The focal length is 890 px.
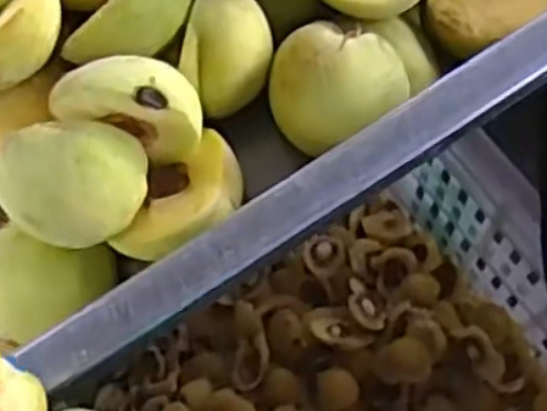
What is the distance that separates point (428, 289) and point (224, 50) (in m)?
0.350

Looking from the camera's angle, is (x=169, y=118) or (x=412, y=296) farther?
(x=412, y=296)

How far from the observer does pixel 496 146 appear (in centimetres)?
49.9

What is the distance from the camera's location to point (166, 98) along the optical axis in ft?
1.051

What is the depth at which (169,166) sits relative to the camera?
355mm

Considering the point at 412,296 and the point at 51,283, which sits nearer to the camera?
the point at 51,283

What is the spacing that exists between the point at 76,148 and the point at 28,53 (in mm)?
41

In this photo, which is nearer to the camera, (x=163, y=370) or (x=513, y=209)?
(x=513, y=209)

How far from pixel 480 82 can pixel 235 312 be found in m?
0.380

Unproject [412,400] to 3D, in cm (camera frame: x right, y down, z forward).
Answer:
(9.8, 13.7, 62.8)

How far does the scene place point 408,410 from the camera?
2.059 feet

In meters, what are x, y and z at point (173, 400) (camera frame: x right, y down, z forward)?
(-0.073, 0.143, 0.669)

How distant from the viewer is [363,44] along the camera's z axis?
0.347 meters

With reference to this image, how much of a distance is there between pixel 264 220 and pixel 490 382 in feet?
1.138

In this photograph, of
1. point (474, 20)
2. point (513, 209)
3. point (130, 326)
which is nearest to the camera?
point (130, 326)

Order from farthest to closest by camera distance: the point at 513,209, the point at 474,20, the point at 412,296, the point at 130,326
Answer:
the point at 412,296
the point at 513,209
the point at 474,20
the point at 130,326

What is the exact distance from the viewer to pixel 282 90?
0.359 m

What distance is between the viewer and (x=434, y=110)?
337 millimetres

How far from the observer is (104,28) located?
336 mm

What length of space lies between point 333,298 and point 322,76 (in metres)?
0.342

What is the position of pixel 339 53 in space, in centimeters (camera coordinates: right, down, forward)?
(2.6, -6.0, 34.4)

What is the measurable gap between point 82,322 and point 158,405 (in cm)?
37.2

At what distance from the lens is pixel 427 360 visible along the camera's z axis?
2.057 feet
